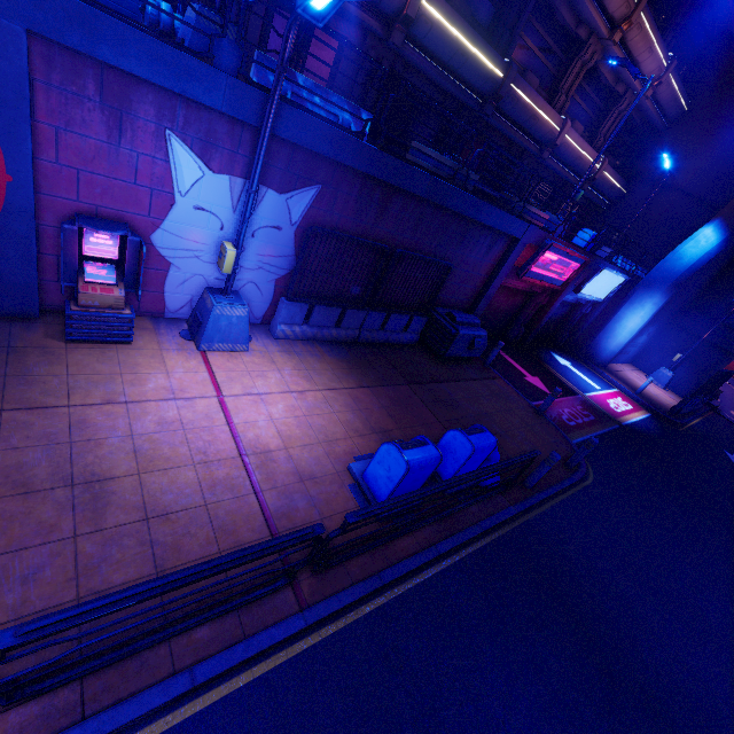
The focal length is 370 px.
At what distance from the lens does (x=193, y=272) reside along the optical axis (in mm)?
7602

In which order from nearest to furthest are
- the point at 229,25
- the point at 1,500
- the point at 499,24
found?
1. the point at 1,500
2. the point at 229,25
3. the point at 499,24

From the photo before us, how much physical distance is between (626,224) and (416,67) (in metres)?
18.4

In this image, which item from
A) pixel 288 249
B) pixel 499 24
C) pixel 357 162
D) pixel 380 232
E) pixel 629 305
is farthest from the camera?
pixel 629 305

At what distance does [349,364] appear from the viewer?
9.52 metres

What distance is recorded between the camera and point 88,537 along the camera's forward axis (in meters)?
4.16

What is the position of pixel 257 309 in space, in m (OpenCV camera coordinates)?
(-2.68, -1.42, 8.98)

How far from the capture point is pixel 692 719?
5676 mm

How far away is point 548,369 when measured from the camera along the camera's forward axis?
16688 millimetres

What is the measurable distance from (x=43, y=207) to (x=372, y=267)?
674 centimetres

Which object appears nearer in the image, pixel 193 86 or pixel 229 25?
pixel 193 86

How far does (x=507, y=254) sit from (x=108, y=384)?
1187 cm

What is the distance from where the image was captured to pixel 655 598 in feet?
24.7

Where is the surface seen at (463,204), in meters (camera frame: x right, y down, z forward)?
(2.60, -4.36, 9.86)

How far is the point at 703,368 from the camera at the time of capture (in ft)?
71.2

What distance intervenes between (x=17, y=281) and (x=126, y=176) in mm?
2454

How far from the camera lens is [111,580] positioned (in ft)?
12.9

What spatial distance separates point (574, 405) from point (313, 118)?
527 inches

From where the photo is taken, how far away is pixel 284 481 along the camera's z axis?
5.85 m

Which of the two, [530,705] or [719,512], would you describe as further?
[719,512]

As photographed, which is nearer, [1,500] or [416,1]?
[1,500]

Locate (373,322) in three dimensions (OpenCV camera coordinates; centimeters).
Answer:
(18, -128, 1061)

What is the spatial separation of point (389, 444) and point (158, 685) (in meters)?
3.79
